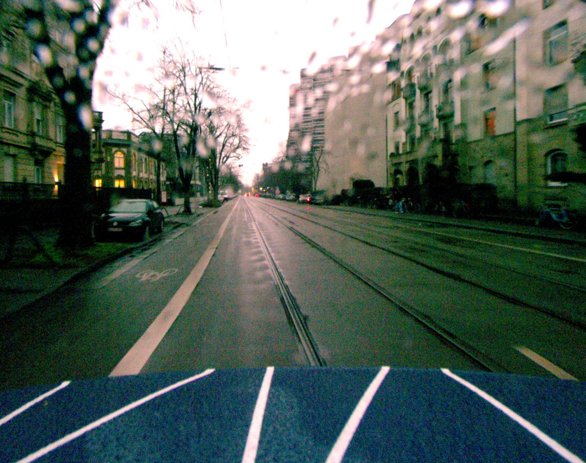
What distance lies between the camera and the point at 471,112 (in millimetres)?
26536

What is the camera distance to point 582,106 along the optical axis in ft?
58.6

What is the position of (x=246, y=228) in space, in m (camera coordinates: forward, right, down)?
(15.91, -2.23, -0.18)

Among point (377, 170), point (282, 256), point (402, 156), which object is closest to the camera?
point (282, 256)

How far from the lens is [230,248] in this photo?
33.3 feet

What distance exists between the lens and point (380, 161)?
157ft

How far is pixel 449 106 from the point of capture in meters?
27.8

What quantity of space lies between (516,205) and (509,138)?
4.48 m

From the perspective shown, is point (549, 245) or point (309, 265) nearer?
point (309, 265)

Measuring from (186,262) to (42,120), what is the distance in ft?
74.5

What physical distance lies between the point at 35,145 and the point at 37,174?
2712 millimetres

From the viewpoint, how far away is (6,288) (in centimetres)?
593

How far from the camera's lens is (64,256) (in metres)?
7.90

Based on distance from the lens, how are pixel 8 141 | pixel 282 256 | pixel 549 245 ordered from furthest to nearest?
pixel 8 141 > pixel 549 245 > pixel 282 256

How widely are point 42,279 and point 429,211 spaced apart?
68.0 ft

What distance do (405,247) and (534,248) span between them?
12.2 feet

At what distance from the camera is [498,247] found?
1100cm

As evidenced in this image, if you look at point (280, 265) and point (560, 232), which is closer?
point (280, 265)

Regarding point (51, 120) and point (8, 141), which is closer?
point (8, 141)

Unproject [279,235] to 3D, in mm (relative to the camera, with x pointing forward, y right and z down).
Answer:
(13314, -591, 110)

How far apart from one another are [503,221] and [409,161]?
17490 millimetres

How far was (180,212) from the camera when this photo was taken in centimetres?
3003

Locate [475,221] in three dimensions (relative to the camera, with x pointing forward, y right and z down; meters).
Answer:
(17.74, 9.05, -0.56)
